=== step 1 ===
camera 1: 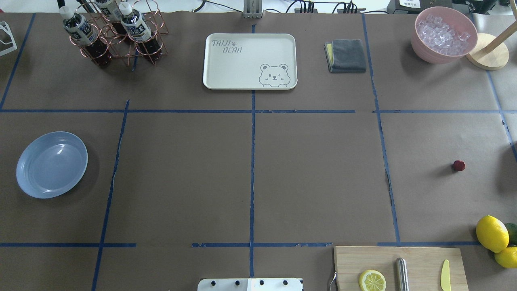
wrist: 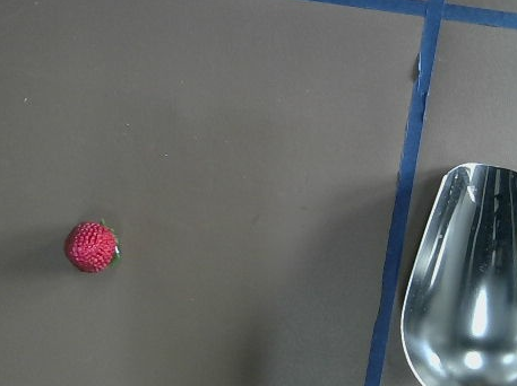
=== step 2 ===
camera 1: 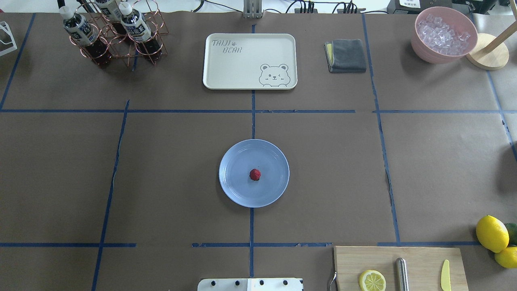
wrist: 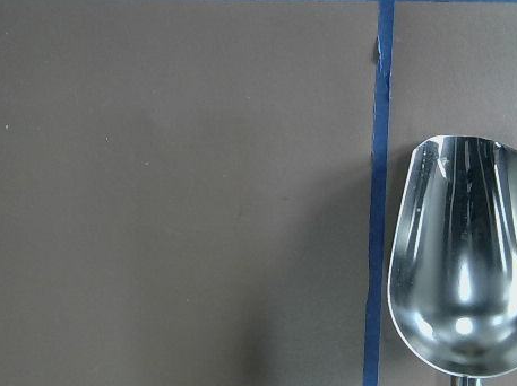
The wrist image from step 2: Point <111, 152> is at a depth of 365 mm.
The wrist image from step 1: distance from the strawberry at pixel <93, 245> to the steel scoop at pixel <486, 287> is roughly 242 mm
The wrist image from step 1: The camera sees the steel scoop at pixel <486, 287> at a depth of 309 mm.
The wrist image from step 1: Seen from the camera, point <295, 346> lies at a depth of 346 mm.
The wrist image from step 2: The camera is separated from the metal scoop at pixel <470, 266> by 318 mm.
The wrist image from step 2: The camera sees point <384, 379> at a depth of 350 mm.
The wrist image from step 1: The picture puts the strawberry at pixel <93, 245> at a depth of 332 mm.
